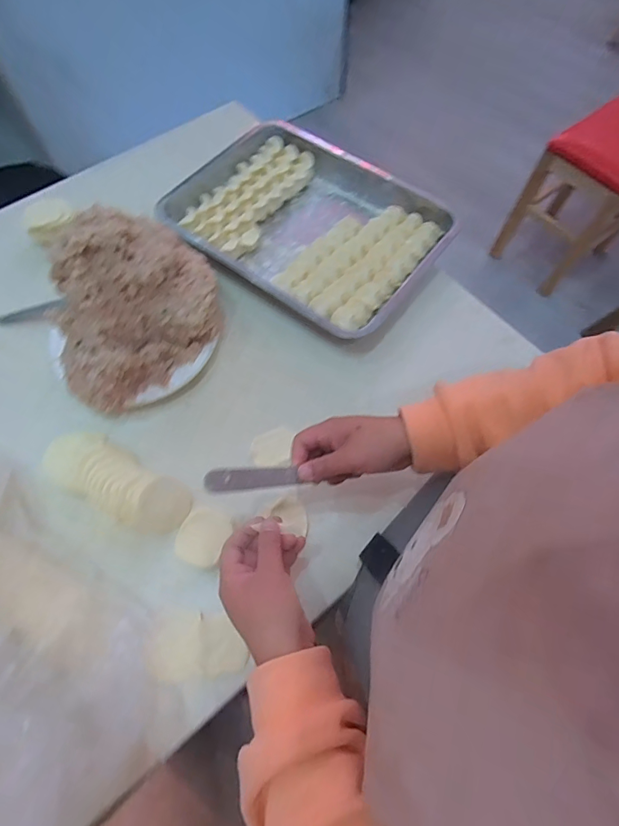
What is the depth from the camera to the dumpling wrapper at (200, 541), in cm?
45.5
